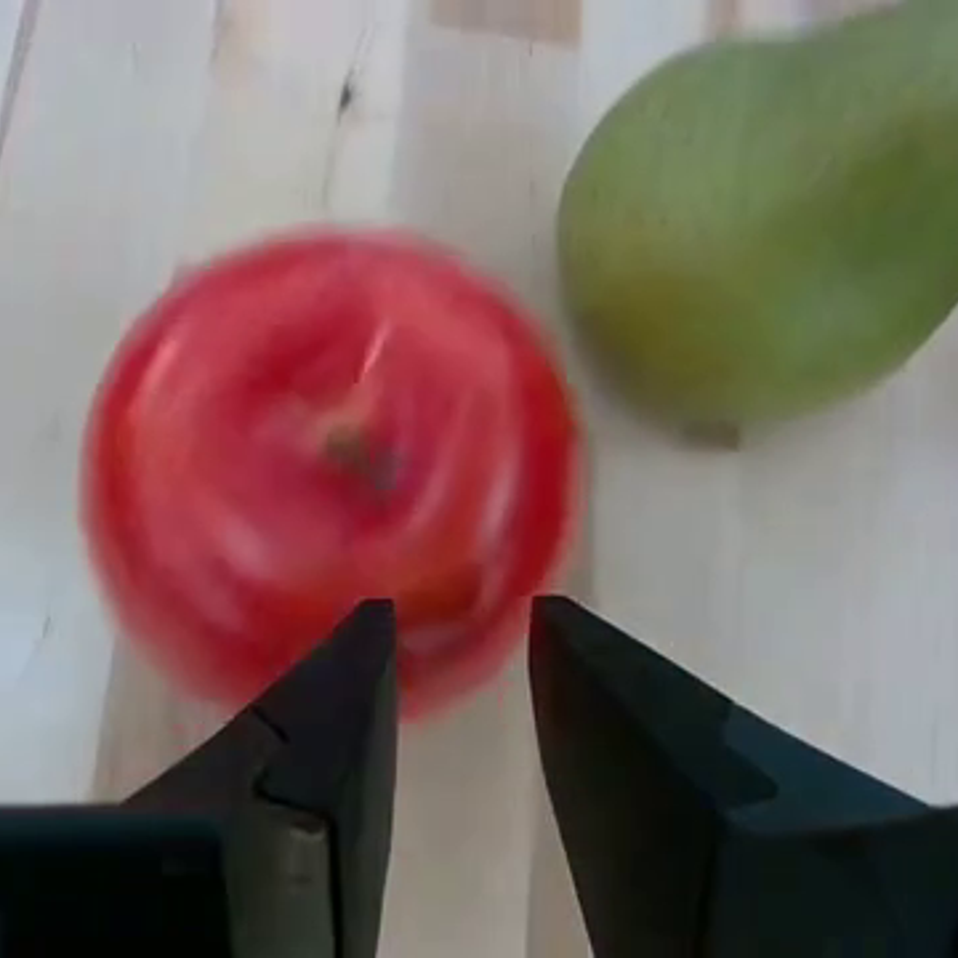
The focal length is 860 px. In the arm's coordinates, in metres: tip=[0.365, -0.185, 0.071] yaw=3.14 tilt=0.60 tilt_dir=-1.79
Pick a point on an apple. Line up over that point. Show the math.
Apple: at (331, 467)
Where the gripper would land: (440, 644)
Offset right in the image ~ -0.017 m
Offset up in the image ~ 0.024 m
Image right, in the arm's axes = (cos(yaw), sin(yaw)) = (cos(3.14), sin(3.14)) = (-1.000, 0.002)
Image up, in the arm's axes = (-sin(yaw), cos(yaw)) = (-0.002, -1.000)
Move = offset right * image right + offset up * image up = -0.017 * (-1.000, 0.002) + 0.024 * (-0.002, -1.000) = (0.017, -0.024) m
Target = tip + move = (0.365, -0.185) + (0.017, -0.024) = (0.382, -0.209) m
Distance to move = sqrt(0.017**2 + (-0.024)**2) = 0.029 m
Lined up to begin with (within 0.02 m)? 0.029 >= 0.02, so no
